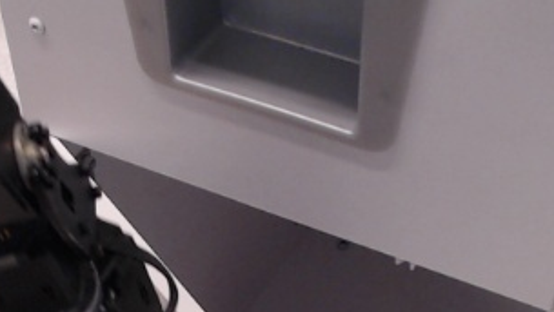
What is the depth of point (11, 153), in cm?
30.2
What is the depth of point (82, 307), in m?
0.357
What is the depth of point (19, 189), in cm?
30.7
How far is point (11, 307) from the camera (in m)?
0.350
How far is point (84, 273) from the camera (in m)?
0.365
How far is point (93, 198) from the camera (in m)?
0.361
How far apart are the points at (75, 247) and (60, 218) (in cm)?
1.5
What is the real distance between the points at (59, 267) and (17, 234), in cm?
1.6
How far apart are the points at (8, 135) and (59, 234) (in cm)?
3.5
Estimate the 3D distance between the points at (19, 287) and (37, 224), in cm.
2.1
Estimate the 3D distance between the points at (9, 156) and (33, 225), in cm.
3.8
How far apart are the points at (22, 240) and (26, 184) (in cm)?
2.6
